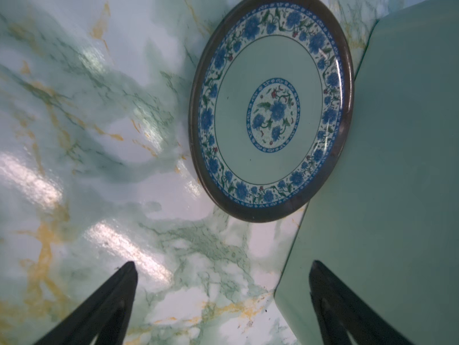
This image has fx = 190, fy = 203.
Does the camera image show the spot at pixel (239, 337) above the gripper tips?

No.

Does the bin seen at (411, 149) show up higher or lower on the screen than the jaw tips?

In the picture, the bin seen at (411, 149) appears higher than the jaw tips.

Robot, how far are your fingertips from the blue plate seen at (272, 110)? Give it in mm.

The gap is 113 mm.

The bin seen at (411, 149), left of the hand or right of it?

Right for the bin seen at (411, 149).

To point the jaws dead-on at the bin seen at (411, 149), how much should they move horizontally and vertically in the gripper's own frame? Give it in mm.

The gripper should go 144 mm right and 31 mm up.

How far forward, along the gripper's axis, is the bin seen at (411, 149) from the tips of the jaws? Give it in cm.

Around 7.0 cm forward.

